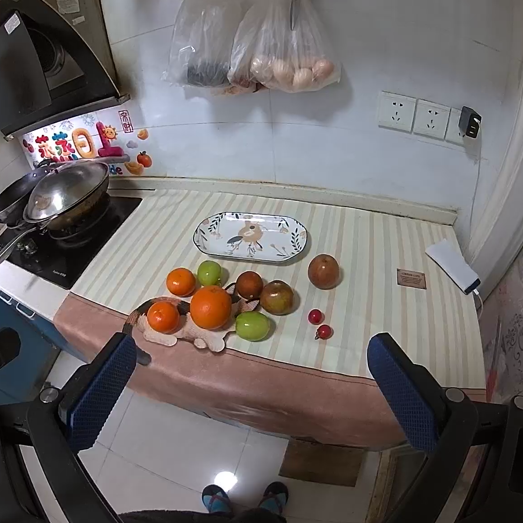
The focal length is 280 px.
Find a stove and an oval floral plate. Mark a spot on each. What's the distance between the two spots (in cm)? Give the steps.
Stove: at (56, 261), depth ≈ 70.3 cm
Oval floral plate: at (232, 234), depth ≈ 69.9 cm
Offset across the image ≈ 55.2 cm
Depth offset = 70.3 − 69.9 = 0.4 cm
Total distance = √(offset across the image² + depth offset²) = √(55.2² + 0.4²) = 55.2 cm
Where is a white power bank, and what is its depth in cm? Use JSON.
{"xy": [450, 261], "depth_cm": 56.5}
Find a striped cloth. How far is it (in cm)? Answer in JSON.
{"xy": [435, 326], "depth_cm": 46.8}
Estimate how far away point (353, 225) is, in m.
0.70
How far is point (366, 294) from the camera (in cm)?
54.7
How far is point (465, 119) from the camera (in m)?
0.44
